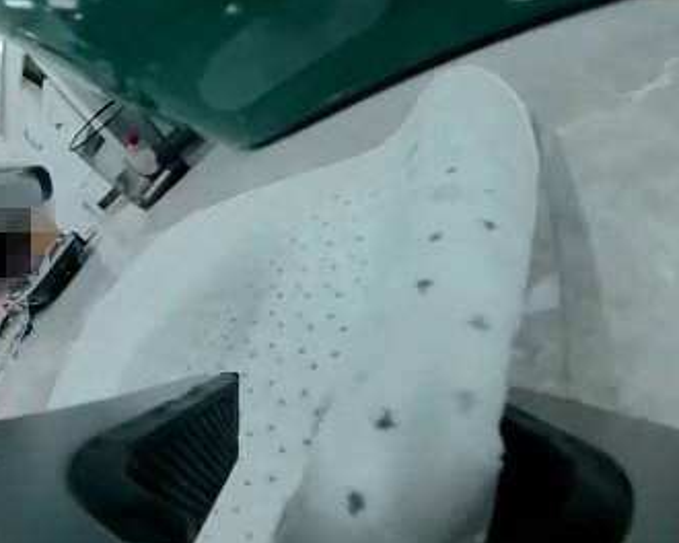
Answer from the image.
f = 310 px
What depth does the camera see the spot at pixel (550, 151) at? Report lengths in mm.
about 149 mm
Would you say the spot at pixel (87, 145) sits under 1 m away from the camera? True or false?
true
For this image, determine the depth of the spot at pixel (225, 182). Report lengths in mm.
about 482 mm
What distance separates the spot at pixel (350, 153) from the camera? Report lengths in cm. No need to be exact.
about 29 cm
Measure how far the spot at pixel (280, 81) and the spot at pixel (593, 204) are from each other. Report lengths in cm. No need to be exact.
about 36 cm
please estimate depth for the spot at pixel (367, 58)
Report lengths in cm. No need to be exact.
about 30 cm
